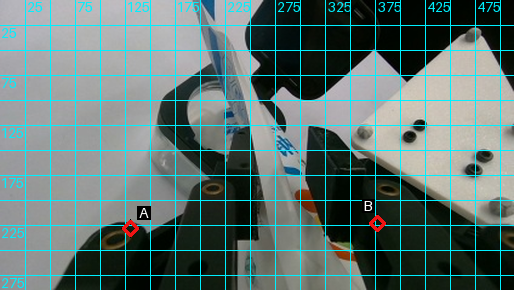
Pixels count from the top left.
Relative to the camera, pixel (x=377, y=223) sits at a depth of 6.3 centimeters.
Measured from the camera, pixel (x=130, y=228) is 6.1 centimeters away.
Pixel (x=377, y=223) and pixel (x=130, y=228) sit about 5.9 centimeters from each other.
